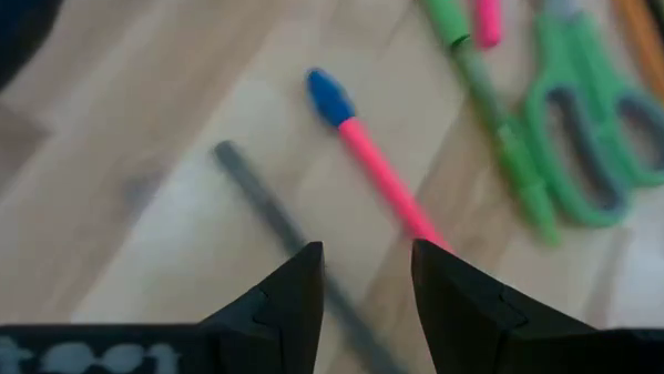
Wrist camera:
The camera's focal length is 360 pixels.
Report the green pen's offset above or below the gripper's aim line in the gripper's frame. Use a full sentence.
=> From the hand camera's perspective, the green pen is offset from the gripper centerline by 7.5 cm up.
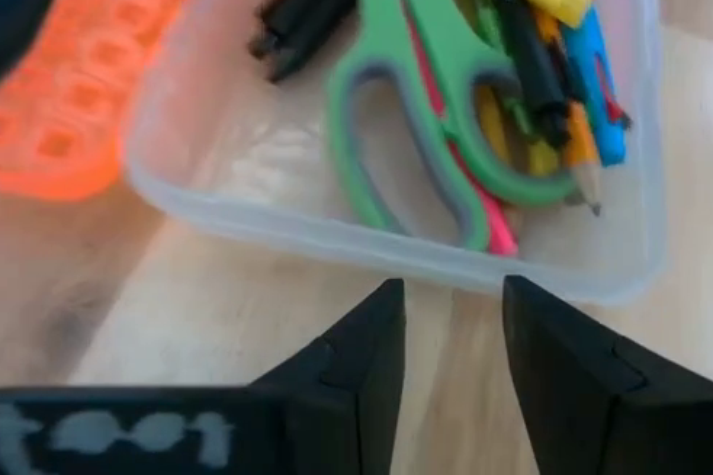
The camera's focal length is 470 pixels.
Report the yellow marker near x=569, y=5's offset above or below the gripper's aim line in the gripper's frame. Use a full sentence.
=> From the hand camera's perspective, the yellow marker near x=569, y=5 is offset from the gripper centerline by 6.7 cm up.
